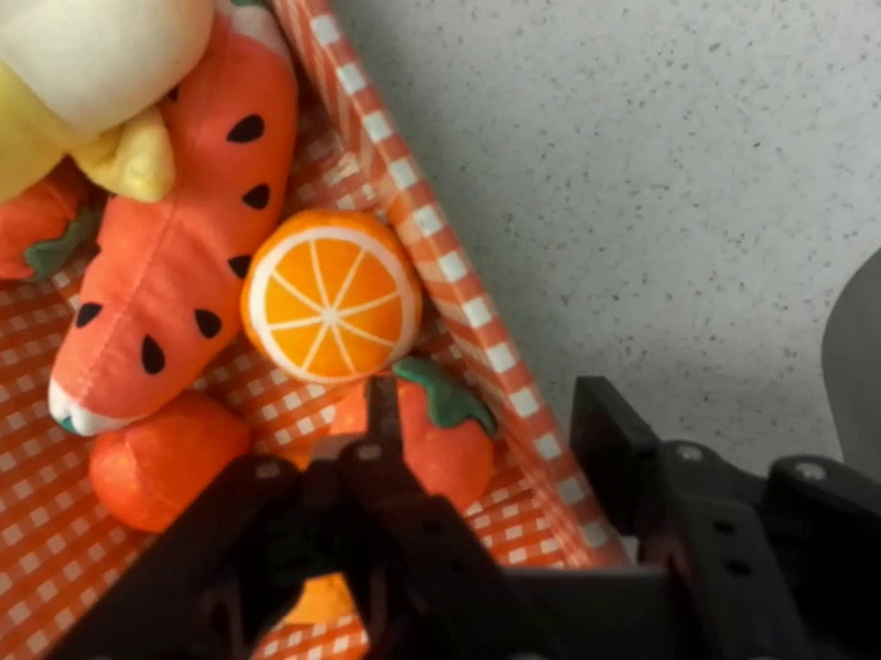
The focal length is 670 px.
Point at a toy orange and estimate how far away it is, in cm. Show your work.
Position in the image: (332, 297)
Endpoints: (240, 297), (422, 297)
Span in pixels = 422 - 240 = 182 px
Physical span ≈ 5.5 cm
Depth = focal length · physical span / span in pixels = 670 · 5.5 / 182 = 20.2 cm
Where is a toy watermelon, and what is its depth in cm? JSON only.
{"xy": [185, 244], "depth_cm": 20.0}
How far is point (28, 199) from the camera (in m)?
0.21
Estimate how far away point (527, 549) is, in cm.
23.4
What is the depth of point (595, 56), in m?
0.21
